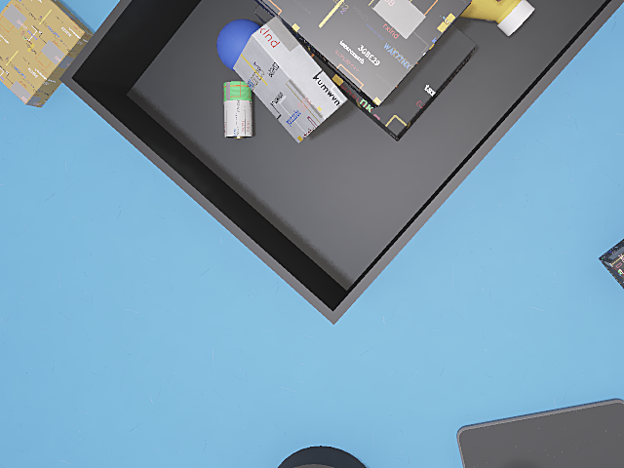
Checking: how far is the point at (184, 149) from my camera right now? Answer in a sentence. From the lens, the point at (184, 149) is about 70.8 cm away.
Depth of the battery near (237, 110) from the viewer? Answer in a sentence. The battery near (237, 110) sits 68.5 cm from the camera.
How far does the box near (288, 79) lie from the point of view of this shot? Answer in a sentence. The depth of the box near (288, 79) is 57.7 cm.
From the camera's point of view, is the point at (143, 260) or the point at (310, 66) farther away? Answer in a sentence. Depth comparison of the point at (310, 66) and the point at (143, 260): the farther is the point at (143, 260).
